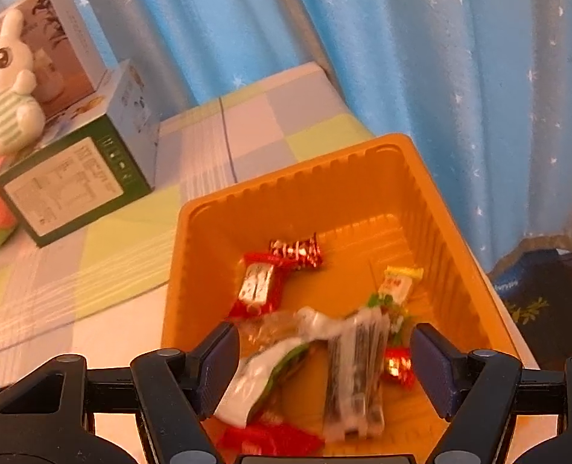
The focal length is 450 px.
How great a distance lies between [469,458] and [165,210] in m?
0.525

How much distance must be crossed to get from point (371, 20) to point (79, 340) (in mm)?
698

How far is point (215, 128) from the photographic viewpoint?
66.7cm

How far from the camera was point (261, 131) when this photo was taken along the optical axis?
611mm

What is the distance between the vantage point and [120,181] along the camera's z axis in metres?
0.570

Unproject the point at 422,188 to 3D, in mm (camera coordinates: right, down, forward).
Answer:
(101, -33, 325)

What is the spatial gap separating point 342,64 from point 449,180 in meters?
0.357

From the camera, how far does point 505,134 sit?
871mm

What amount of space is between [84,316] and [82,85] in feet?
1.170

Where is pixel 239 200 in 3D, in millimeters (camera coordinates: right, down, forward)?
(-42, -28, 408)

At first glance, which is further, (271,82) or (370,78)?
(370,78)

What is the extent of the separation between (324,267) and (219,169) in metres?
0.242

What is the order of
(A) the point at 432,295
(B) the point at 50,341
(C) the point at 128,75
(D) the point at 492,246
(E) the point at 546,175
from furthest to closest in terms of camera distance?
1. (D) the point at 492,246
2. (E) the point at 546,175
3. (C) the point at 128,75
4. (B) the point at 50,341
5. (A) the point at 432,295

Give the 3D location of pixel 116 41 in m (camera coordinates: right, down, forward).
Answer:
(-0.305, -0.332, 0.708)

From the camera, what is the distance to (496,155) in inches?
35.85

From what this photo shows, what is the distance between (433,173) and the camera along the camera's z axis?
961 mm

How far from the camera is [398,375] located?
27.6 cm

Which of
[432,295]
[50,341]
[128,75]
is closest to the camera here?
[432,295]

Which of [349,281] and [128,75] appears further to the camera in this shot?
[128,75]

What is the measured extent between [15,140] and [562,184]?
3.712ft

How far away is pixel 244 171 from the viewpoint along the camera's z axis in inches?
21.68

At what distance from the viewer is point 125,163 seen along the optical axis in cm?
55.8

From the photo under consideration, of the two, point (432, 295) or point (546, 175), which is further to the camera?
point (546, 175)
